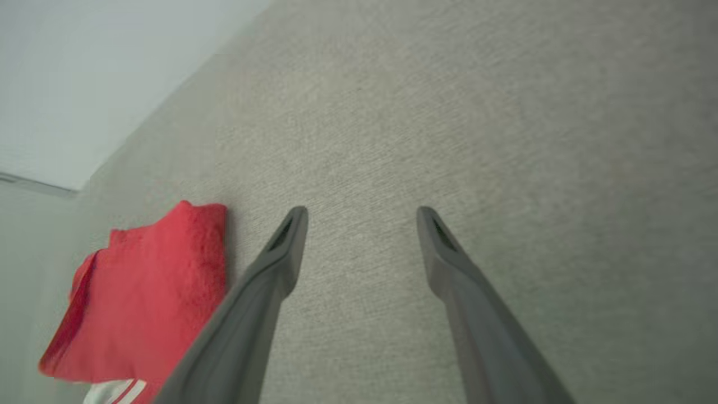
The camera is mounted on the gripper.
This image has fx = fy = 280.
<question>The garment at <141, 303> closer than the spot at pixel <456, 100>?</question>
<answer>No.</answer>
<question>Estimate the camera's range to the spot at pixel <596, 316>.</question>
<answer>10.7 centimeters.</answer>
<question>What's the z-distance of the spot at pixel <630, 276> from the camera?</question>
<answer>10.4 centimeters.</answer>
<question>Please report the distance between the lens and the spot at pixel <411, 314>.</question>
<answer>14.4 centimeters.</answer>
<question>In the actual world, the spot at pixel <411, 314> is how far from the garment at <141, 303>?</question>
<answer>22.8 centimeters.</answer>
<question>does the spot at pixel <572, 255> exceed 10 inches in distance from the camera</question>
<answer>No.</answer>
